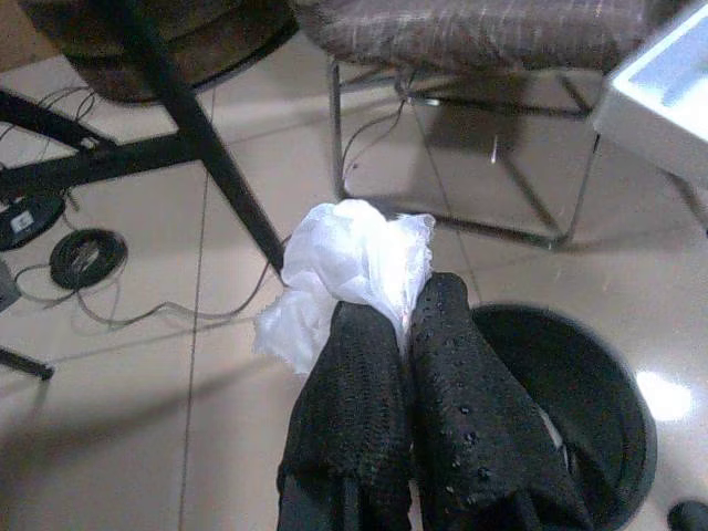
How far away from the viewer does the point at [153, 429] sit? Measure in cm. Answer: approximately 79.2 centimeters
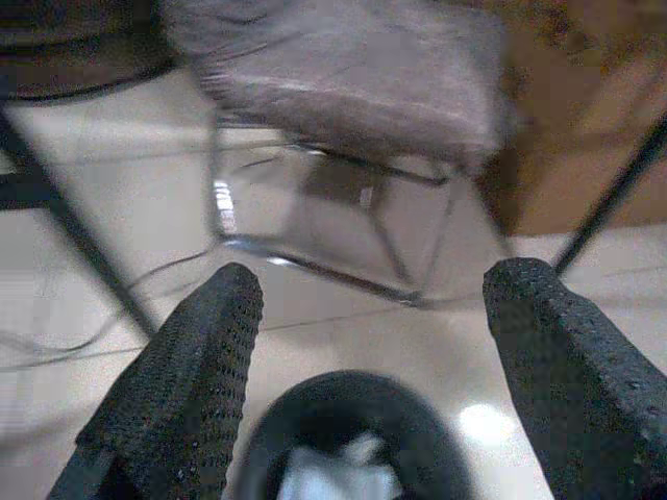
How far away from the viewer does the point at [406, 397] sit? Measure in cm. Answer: approximately 48.6 centimeters
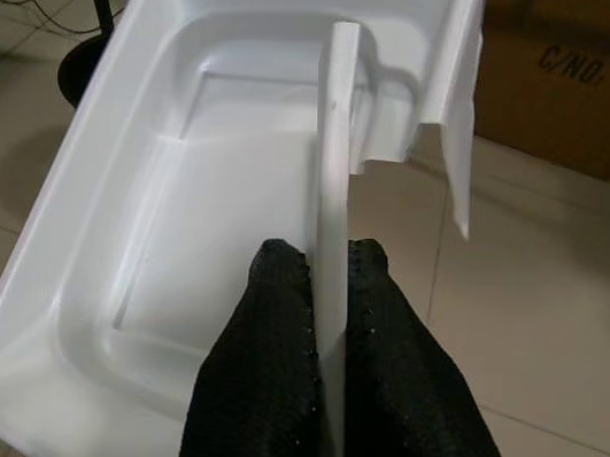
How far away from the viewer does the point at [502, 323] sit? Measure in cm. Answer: approximately 87.6 centimeters
